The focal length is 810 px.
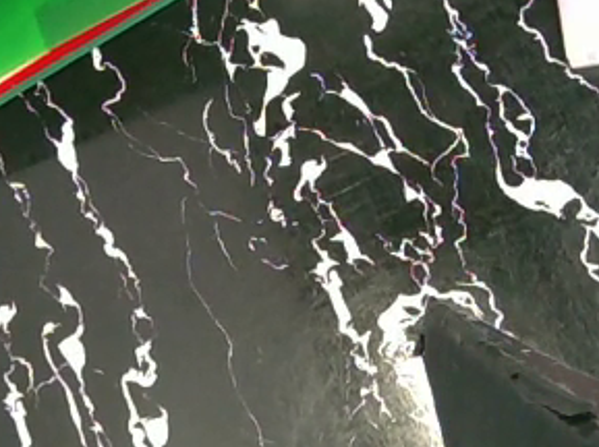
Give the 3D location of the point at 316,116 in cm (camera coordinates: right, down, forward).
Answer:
(0.7, -5.1, 39.0)

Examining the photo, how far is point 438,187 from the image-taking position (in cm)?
37.2

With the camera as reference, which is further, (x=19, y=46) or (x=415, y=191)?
(x=19, y=46)

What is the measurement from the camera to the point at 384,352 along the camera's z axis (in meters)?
0.38

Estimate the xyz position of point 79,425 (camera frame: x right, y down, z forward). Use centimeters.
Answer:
(-11.7, 10.7, 42.0)

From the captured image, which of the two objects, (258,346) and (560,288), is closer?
(560,288)

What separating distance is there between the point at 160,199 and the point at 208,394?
0.332 ft

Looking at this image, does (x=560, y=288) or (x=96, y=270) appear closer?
(x=560, y=288)

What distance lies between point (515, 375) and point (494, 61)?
27.6 cm

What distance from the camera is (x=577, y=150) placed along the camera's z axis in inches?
14.04

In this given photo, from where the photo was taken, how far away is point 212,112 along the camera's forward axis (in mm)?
405

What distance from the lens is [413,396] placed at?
0.37 m

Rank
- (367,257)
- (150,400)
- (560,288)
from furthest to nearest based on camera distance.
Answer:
(150,400), (367,257), (560,288)

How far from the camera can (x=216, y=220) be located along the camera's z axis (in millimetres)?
402

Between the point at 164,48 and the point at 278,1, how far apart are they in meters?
0.07

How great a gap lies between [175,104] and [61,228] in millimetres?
93

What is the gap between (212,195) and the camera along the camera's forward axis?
0.40 meters

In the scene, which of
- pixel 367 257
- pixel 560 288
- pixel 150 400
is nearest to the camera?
pixel 560 288

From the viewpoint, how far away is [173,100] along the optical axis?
41.2 centimetres

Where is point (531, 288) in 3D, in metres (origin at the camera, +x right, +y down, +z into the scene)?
(0.098, 0.028, 0.359)

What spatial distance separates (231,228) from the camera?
40.0 cm

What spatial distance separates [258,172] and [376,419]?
0.13 meters

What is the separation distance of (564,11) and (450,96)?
58mm
